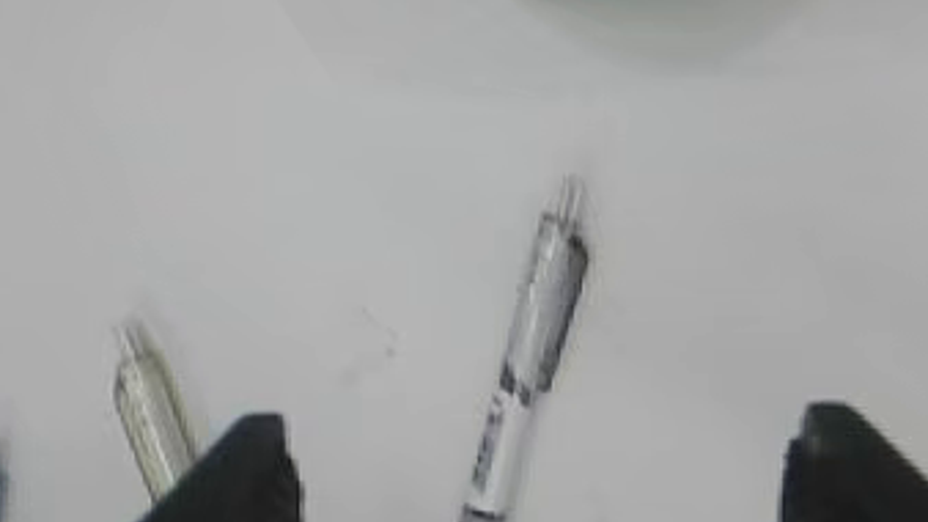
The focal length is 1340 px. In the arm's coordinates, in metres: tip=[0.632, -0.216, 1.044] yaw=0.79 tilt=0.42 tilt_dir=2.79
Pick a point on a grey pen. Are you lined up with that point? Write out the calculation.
Grey pen: pixel (553, 284)
Spot straight below the gripper: (679, 212)
Error right in the image ~ -0.033 m
Error up in the image ~ -0.019 m
Image right, in the arm's axes = (cos(yaw), sin(yaw)) = (cos(0.79), sin(0.79)) = (0.704, 0.710)
Image up, in the arm's axes = (-sin(yaw), cos(yaw)) = (-0.710, 0.704)
Move = error right * image right + error up * image up = -0.033 * (0.704, 0.710) + (-0.019) * (-0.710, 0.704) = (-0.010, -0.037) m
New position = tip + move = (0.632, -0.216) + (-0.010, -0.037) = (0.622, -0.253) m
Length of the move = sqrt((-0.010)**2 + (-0.037)**2) = 0.038 m
Lined up (within 0.02 m)? 0.038 >= 0.02, so no
